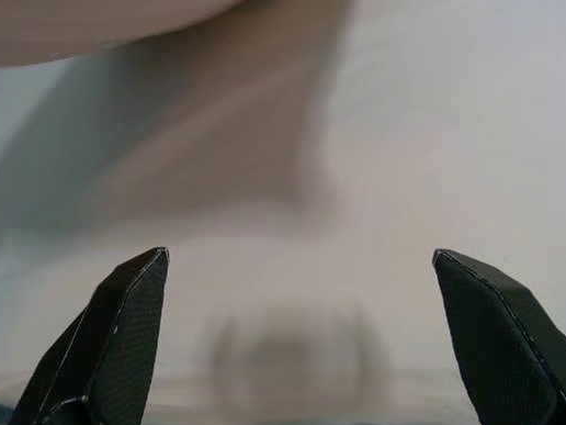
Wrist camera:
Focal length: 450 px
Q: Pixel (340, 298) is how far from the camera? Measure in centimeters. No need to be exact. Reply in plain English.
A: The depth of pixel (340, 298) is 25 centimetres.
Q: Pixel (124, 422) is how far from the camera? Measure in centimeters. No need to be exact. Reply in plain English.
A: The depth of pixel (124, 422) is 8 centimetres.
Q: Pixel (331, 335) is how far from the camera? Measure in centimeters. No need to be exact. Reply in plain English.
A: The depth of pixel (331, 335) is 24 centimetres.
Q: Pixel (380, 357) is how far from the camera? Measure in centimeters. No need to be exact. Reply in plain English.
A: The depth of pixel (380, 357) is 23 centimetres.
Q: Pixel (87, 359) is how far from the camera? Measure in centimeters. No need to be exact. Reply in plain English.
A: The depth of pixel (87, 359) is 7 centimetres.
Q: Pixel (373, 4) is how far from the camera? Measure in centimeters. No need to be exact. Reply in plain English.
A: The depth of pixel (373, 4) is 34 centimetres.
